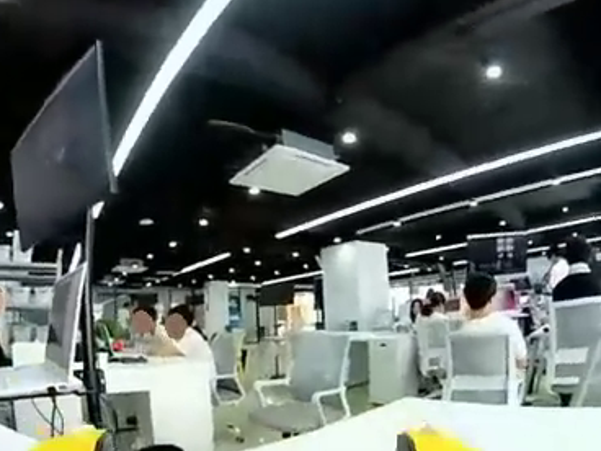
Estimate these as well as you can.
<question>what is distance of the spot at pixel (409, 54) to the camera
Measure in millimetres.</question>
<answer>I'd say 2416 mm.</answer>
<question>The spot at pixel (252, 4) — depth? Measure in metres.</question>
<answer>Approximately 1.907 m.</answer>
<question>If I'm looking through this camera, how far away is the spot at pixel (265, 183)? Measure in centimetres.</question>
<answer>377.9 cm.</answer>
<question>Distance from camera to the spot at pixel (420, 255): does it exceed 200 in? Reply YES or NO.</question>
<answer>YES.</answer>
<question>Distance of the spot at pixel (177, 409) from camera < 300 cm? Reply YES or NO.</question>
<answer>YES.</answer>
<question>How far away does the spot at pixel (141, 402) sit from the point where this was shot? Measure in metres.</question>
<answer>That's 1.628 m.</answer>
